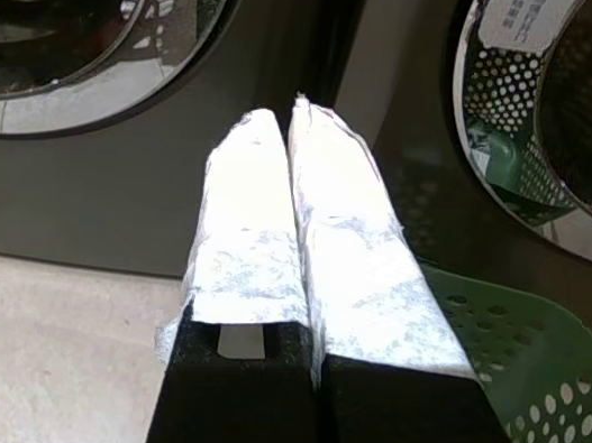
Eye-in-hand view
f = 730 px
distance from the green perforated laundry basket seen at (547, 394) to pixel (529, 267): 5.0in
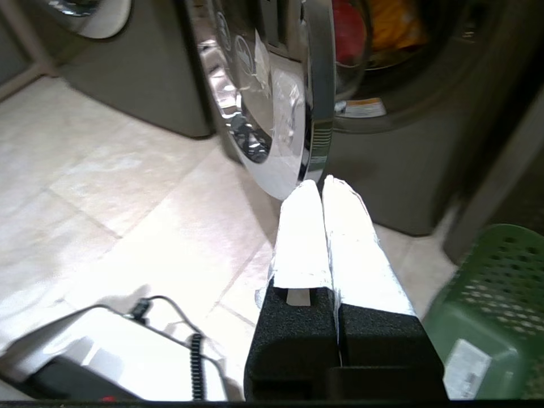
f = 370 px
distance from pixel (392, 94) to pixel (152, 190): 29.5in
